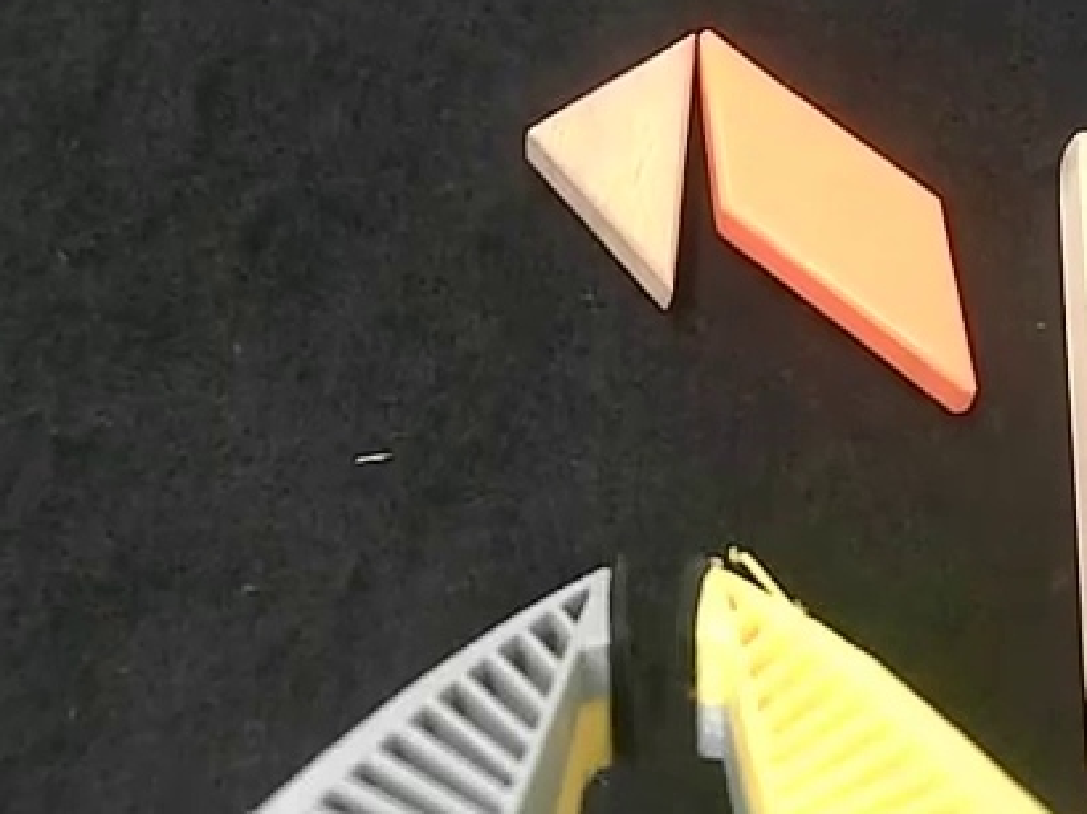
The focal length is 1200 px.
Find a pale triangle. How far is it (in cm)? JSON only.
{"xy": [624, 165], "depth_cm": 18.9}
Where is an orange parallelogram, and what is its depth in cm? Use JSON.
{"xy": [839, 245], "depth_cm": 18.4}
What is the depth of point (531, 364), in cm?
18.1
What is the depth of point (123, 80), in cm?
19.3
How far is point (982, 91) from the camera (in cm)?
20.8
